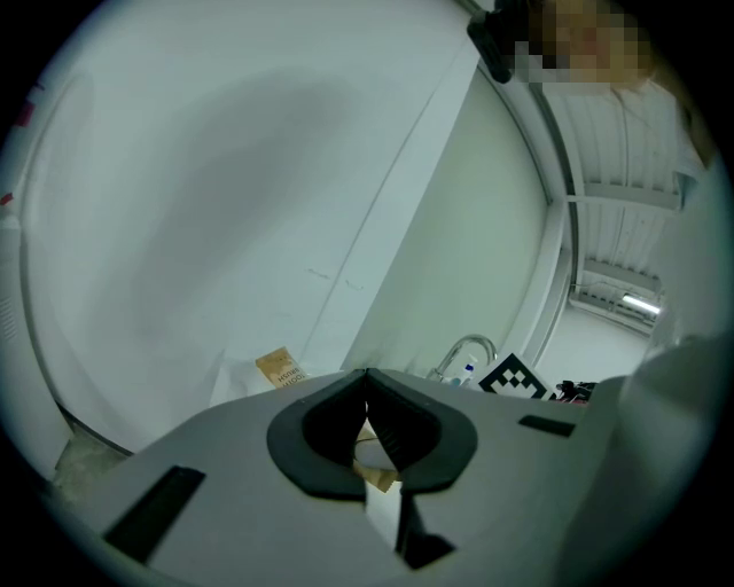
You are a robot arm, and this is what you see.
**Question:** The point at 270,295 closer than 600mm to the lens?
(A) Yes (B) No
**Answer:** A

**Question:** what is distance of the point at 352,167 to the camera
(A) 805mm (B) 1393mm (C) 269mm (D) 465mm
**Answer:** C

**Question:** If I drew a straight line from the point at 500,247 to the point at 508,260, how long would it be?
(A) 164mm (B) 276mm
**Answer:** A

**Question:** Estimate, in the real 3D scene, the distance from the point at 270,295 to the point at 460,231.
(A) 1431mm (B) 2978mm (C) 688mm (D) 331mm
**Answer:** C

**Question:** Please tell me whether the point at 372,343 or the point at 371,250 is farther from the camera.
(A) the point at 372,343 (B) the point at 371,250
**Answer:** A

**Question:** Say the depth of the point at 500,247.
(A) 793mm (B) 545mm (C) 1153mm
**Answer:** A

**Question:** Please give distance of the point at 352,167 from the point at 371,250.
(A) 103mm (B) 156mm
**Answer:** B

